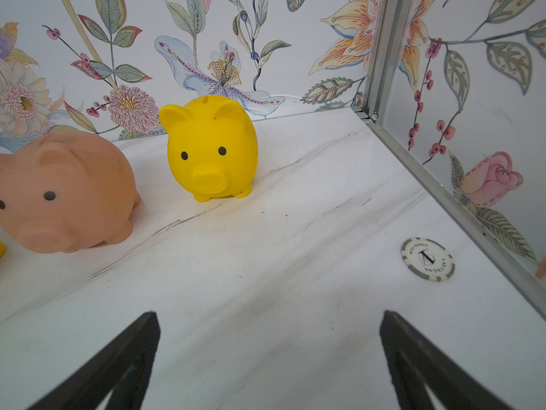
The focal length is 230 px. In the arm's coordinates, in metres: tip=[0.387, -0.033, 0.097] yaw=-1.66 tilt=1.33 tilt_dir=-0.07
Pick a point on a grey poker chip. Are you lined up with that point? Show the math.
Grey poker chip: pixel (427, 259)
Where the gripper would land, going straight down: (279, 387)
Offset right in the image ≈ 0.135 m
Offset up in the image ≈ 0.084 m
Image right, in the arm's axes = (cos(yaw), sin(yaw)) = (cos(-1.66), sin(-1.66)) = (-0.089, -0.996)
Image up, in the arm's axes = (-sin(yaw), cos(yaw)) = (0.996, -0.089)
Move = offset right × image right + offset up × image up = 0.135 × (-0.089, -0.996) + 0.084 × (0.996, -0.089) = (0.072, -0.142) m
New position = tip + move = (0.387, -0.033) + (0.072, -0.142) = (0.459, -0.175) m
Length of the move = √(0.072² + (-0.142)²) = 0.159 m
Lined up (within 0.02 m)? 0.159 ≥ 0.02, so no
